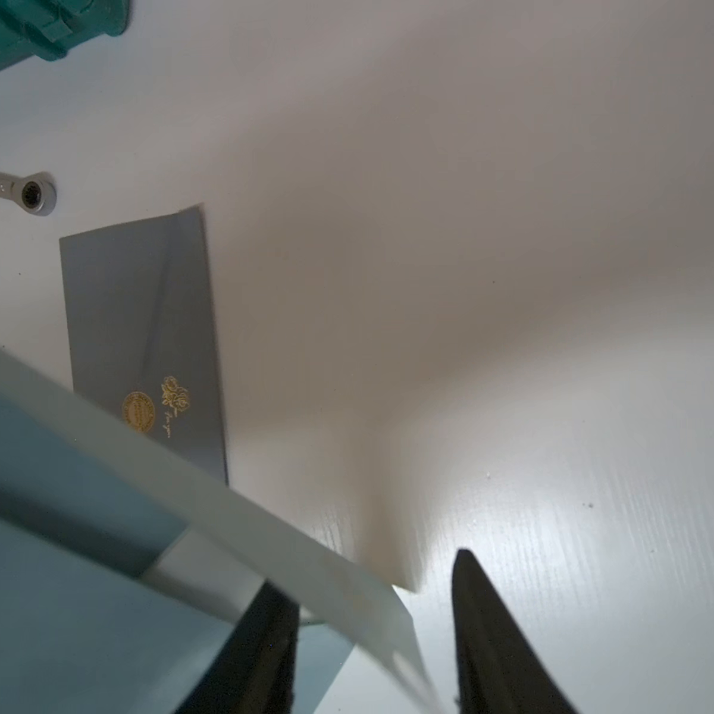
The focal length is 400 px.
For the round gold seal @ <138, 407>, what's the left/right correction for the gripper?
[A] right 15 cm [B] left 15 cm
B
what is distance of the round gold seal @ <138, 407> to the camera
[A] 37 cm [B] 25 cm
B
